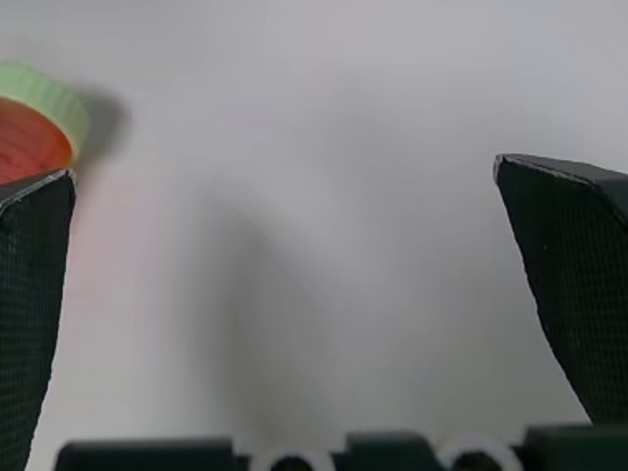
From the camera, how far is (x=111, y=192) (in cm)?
16.8

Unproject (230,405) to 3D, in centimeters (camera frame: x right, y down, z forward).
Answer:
(-1.8, 3.6, 14.1)

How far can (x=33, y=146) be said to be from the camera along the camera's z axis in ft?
0.513

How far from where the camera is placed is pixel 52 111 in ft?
0.520

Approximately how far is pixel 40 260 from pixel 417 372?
8.7 cm

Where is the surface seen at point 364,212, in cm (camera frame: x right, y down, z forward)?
(1.2, -0.6, 16.5)

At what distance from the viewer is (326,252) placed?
0.160 m

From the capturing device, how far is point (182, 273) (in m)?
0.157

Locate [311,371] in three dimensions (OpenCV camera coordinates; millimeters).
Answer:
(-1, 29, 145)

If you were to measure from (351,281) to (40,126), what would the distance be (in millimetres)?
86

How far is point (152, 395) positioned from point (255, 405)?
0.022 m

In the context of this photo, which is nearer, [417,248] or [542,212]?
[542,212]

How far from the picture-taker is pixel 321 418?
13.9 centimetres

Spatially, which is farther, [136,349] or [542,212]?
[136,349]

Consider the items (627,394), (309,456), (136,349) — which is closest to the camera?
(309,456)

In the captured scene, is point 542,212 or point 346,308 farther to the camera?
point 346,308

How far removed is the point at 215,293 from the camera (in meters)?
0.155

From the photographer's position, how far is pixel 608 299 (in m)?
0.079

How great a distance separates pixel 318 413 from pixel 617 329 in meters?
0.075

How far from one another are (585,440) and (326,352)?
9.2cm

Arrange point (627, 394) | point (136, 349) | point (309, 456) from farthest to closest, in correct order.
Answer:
point (136, 349)
point (627, 394)
point (309, 456)

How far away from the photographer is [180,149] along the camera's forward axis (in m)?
0.176

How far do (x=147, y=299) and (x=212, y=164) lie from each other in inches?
1.64
